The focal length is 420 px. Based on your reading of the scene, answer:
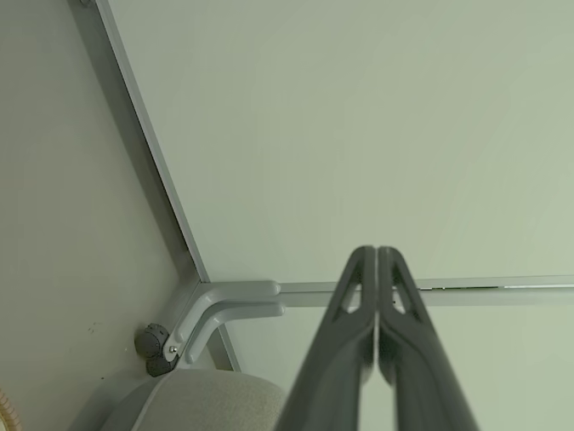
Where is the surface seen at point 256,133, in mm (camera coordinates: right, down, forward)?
(-49, -147, 774)

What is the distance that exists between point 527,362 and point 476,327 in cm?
18.9

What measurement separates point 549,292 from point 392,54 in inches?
23.91

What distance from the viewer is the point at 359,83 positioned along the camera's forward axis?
2.248ft

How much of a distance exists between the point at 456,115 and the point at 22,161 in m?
0.655

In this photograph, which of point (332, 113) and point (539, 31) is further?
point (332, 113)

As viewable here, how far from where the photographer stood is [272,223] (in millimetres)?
873

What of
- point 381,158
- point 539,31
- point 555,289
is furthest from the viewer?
point 555,289

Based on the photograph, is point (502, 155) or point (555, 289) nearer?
point (502, 155)

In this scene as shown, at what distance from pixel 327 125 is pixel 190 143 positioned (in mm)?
257

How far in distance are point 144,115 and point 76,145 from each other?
12.1 cm

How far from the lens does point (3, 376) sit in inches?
23.49

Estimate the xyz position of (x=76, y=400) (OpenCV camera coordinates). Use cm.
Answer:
(-33.0, 29.5, 71.0)

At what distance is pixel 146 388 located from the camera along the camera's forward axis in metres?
0.718

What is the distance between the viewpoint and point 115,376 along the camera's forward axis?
79.5 centimetres

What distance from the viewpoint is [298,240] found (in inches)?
34.73

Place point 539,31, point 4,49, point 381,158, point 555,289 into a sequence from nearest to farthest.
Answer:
1. point 539,31
2. point 4,49
3. point 381,158
4. point 555,289

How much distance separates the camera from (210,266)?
38.14 inches

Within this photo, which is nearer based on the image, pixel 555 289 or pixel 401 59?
pixel 401 59

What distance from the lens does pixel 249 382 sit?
703 mm

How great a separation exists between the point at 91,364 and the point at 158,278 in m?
0.233

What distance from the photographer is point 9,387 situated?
1.971 ft

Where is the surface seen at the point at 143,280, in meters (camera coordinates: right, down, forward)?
(-0.282, 0.131, 0.895)
